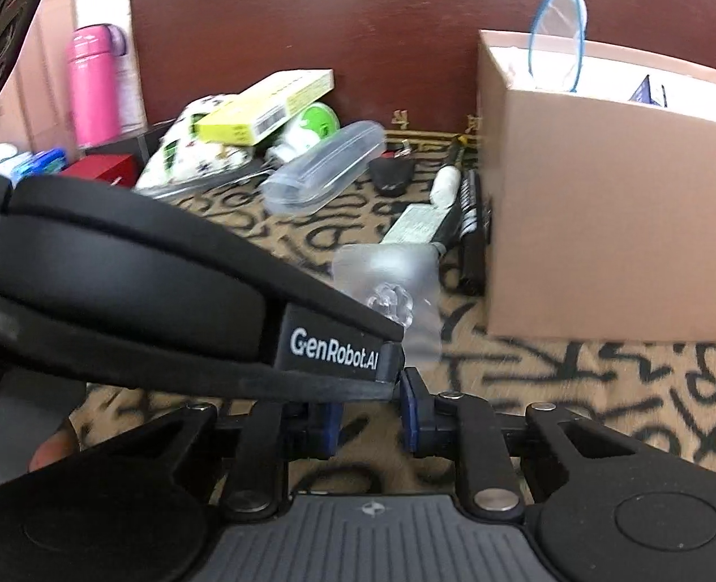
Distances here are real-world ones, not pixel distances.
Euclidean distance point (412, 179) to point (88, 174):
30.6 cm
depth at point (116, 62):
41.4 cm
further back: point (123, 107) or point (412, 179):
point (123, 107)
